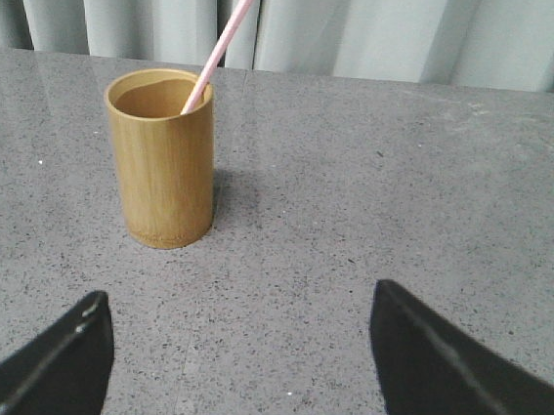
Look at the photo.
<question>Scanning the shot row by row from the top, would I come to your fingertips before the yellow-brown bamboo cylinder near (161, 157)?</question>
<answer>No.</answer>
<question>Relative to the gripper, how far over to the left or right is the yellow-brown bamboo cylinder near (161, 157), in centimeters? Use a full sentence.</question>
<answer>The left-right offset of the yellow-brown bamboo cylinder near (161, 157) with respect to the end effector is 6.0 centimeters to the left.</answer>
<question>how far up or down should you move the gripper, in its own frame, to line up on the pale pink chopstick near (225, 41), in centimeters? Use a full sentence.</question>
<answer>The up/down move of the end effector in its own frame that lines it up with the pale pink chopstick near (225, 41) is 4.8 centimeters up.</answer>
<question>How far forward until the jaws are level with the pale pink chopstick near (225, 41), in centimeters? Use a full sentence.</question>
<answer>In the gripper's forward direction, the gap from the tips to the pale pink chopstick near (225, 41) measures 27.7 centimeters.</answer>
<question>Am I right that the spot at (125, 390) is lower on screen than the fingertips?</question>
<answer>Yes.</answer>
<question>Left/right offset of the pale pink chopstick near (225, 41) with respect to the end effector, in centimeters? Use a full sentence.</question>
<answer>The TCP must translate sideways to align with the pale pink chopstick near (225, 41), by 1.5 centimeters to the left.</answer>
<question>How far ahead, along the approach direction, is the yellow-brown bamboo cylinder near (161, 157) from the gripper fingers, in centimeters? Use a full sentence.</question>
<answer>Only counting the approach direction, the yellow-brown bamboo cylinder near (161, 157) is forward of the fingertip plane by 23.5 centimeters.</answer>
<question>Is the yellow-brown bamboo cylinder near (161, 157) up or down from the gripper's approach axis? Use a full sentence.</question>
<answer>In gripper coordinates, the vertical direction toward the yellow-brown bamboo cylinder near (161, 157) is down.</answer>
